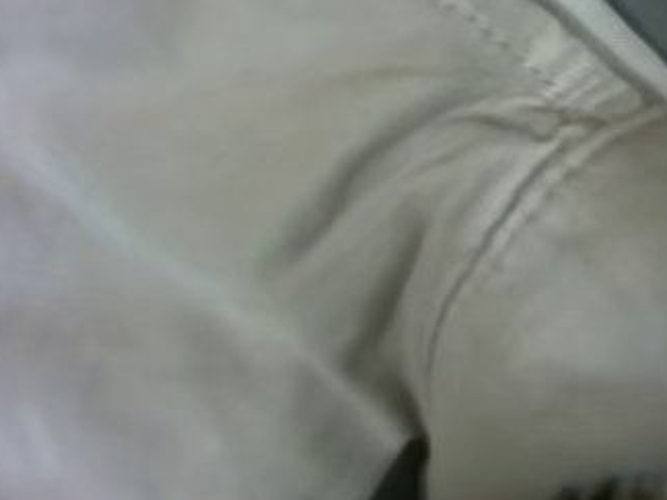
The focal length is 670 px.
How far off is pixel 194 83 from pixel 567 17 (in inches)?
2.30

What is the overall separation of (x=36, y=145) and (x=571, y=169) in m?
0.090

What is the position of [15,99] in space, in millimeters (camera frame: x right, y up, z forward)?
(-53, 26, 123)

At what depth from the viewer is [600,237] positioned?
0.081 m

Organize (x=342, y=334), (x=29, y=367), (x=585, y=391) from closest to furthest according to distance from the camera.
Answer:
(x=585, y=391) → (x=342, y=334) → (x=29, y=367)

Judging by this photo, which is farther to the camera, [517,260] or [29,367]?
[29,367]

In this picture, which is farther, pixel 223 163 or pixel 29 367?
pixel 29 367

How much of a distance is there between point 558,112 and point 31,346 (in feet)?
0.329

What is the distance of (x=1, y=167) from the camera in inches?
5.02

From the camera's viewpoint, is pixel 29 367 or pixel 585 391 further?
pixel 29 367

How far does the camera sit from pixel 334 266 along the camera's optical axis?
0.338 feet

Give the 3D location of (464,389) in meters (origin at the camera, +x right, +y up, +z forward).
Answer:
(0.018, -0.019, 0.089)

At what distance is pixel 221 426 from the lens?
0.383 ft

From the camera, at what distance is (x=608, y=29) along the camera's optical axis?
0.084m

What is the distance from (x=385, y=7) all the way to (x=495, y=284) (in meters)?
0.043

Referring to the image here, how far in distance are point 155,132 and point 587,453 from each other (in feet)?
0.270

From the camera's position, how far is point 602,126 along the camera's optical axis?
0.084 m

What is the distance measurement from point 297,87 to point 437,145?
0.080ft

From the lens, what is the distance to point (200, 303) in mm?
116

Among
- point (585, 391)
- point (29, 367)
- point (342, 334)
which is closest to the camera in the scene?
point (585, 391)

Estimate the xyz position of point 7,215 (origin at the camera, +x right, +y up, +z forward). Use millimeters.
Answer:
(-56, 6, 129)

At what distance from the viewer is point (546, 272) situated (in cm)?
8.4

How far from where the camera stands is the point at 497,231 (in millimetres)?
87
